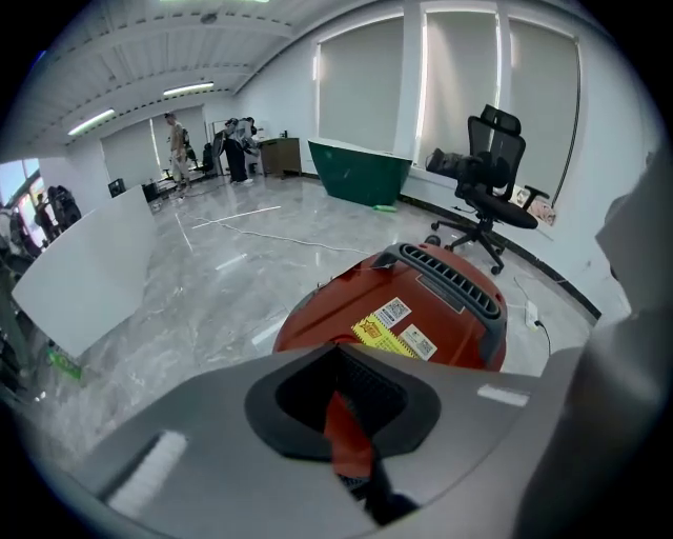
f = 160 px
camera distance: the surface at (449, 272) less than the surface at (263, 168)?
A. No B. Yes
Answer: B
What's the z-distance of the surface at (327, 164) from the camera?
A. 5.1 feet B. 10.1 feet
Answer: A
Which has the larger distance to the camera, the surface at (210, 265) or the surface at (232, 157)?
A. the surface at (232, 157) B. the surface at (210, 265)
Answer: A
